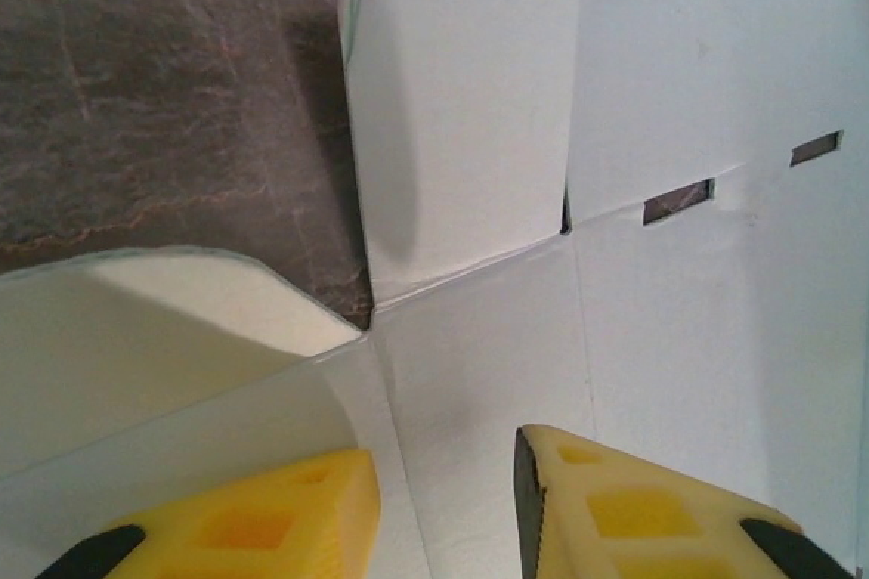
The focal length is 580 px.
### in gripper-cam coordinates, is the paper box seen at (673, 96) an up move or a down move?
Head up to aim at the paper box seen at (673, 96).

### Is the paper box seen at (673, 96) located on the left relative to the gripper in this image? Return a boolean.
False

### How much approach distance remains between the fingertips and the paper box seen at (673, 96), in inches?
Approximately 1.6 inches.

